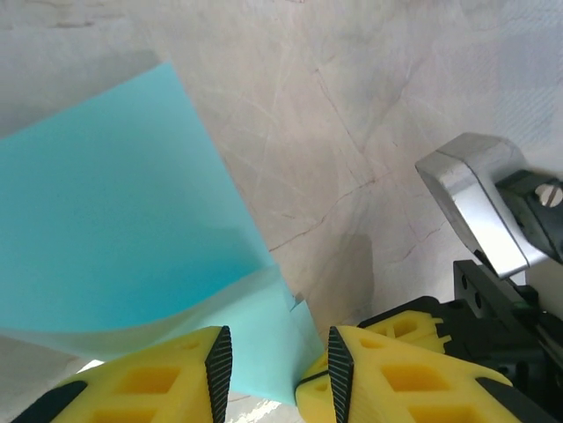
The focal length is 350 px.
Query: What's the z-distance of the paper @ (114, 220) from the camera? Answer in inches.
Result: ~3.7 in
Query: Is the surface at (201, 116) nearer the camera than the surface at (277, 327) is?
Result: Yes
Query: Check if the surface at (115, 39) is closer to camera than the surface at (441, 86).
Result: Yes
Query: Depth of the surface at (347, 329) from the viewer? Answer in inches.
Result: ~3.3 in
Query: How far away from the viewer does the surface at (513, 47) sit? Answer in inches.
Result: ~9.4 in
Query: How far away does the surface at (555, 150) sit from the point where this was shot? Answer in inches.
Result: ~13.2 in
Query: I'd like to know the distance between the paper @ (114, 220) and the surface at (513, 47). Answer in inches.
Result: ~11.0 in
